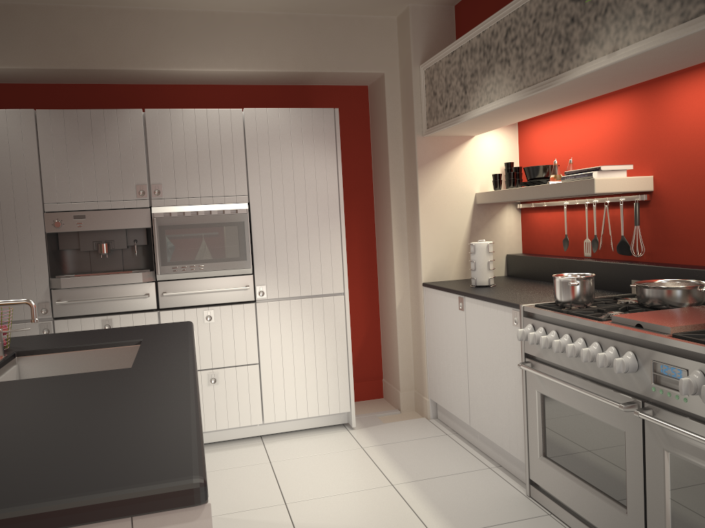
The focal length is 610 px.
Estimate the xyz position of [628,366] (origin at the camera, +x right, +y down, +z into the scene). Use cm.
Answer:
(106, 40, 233)

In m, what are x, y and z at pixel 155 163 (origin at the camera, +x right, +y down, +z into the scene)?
(-1.26, -0.62, 3.90)

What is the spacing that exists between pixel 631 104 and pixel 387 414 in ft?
9.00

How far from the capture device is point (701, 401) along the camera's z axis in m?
2.06

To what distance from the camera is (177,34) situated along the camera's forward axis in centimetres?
419

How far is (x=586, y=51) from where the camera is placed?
263 centimetres

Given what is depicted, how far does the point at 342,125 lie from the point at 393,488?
2.86 meters

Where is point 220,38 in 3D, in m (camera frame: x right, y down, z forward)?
(-0.92, -1.55, 4.26)

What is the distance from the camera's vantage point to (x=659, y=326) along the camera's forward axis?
230cm

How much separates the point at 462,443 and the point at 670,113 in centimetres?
232

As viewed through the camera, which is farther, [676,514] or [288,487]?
[288,487]

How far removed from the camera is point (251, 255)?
4.25m

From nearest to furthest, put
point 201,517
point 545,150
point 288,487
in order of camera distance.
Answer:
1. point 201,517
2. point 288,487
3. point 545,150

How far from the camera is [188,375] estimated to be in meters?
1.94

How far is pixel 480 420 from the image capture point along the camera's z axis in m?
3.71

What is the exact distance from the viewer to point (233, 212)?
160 inches

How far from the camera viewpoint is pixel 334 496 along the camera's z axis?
3317mm

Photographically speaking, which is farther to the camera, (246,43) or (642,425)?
(246,43)

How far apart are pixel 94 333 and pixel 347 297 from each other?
6.07 ft

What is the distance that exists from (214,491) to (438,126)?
2702mm

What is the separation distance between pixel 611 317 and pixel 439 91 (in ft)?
6.66

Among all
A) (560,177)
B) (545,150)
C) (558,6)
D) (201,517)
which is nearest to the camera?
(201,517)
